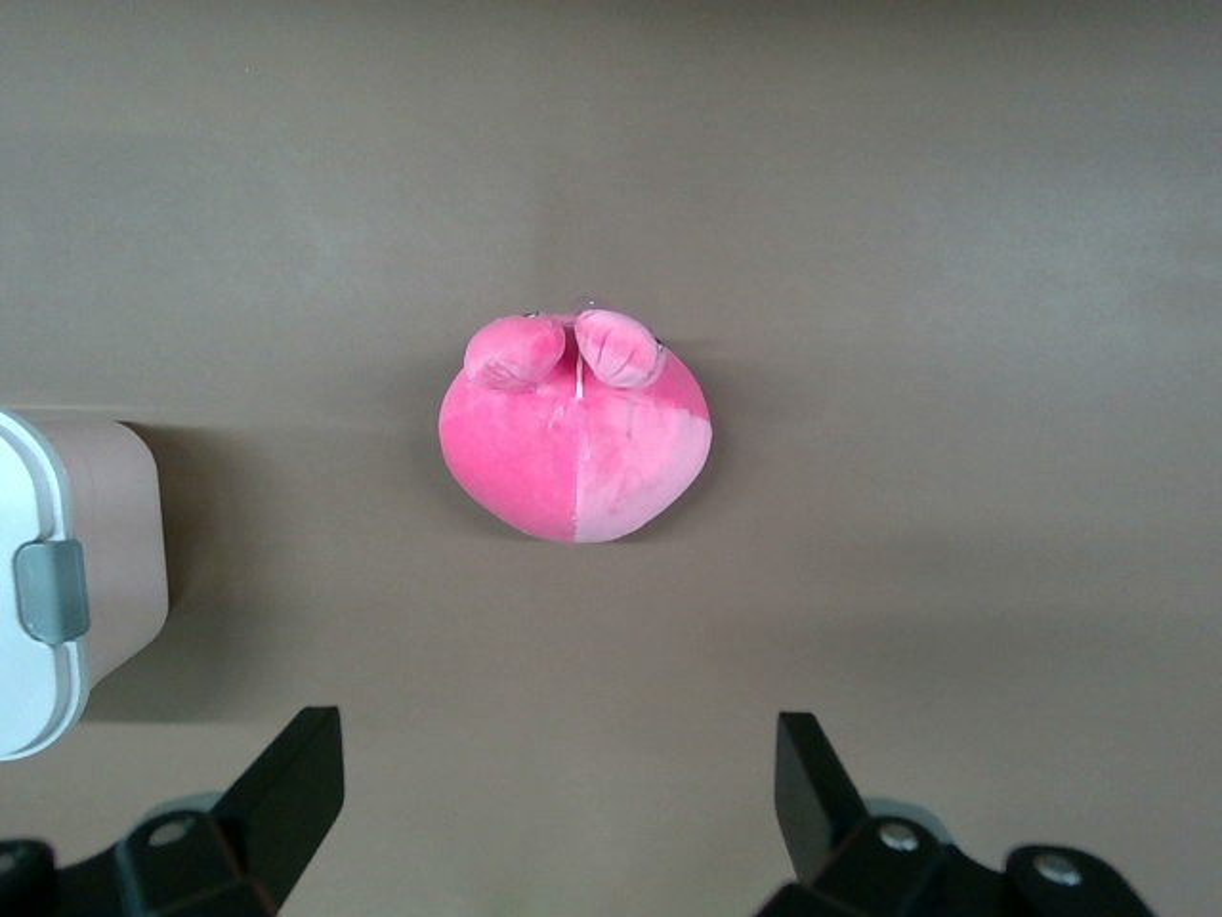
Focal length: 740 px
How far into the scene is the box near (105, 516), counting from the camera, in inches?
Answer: 20.1 in
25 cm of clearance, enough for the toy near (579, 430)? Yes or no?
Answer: Yes
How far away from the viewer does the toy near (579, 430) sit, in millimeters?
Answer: 452 mm
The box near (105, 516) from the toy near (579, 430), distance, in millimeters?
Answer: 343 mm
